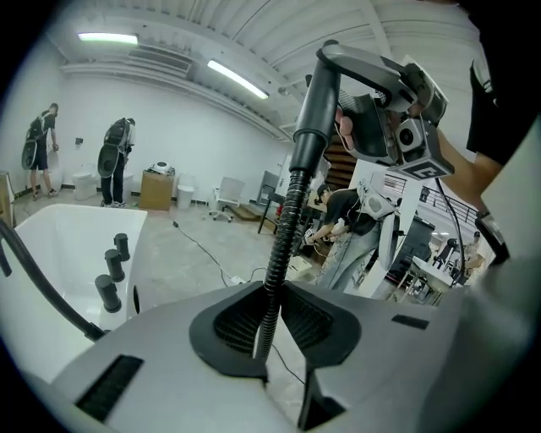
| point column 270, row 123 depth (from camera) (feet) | 10.5 |
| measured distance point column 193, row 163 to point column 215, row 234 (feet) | 6.4 |
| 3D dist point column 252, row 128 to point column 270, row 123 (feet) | 1.8 |
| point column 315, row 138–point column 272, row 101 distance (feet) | 11.3 |
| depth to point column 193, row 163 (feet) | 8.6 |
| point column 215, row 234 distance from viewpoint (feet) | 6.4 |
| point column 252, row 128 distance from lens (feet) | 10.3 |
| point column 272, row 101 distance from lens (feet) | 7.6 |
